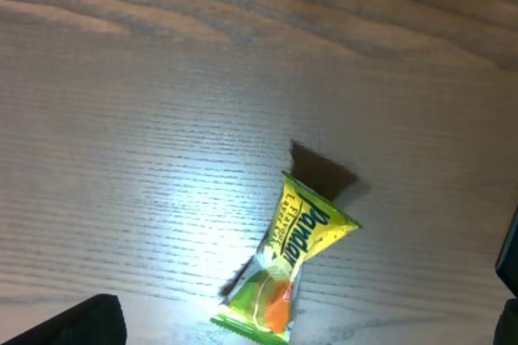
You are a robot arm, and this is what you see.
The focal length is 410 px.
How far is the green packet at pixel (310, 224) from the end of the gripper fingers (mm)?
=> around 141 mm
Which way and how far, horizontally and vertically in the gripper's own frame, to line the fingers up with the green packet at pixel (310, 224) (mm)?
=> right by 3 mm, down by 57 mm
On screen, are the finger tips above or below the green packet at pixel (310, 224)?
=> below
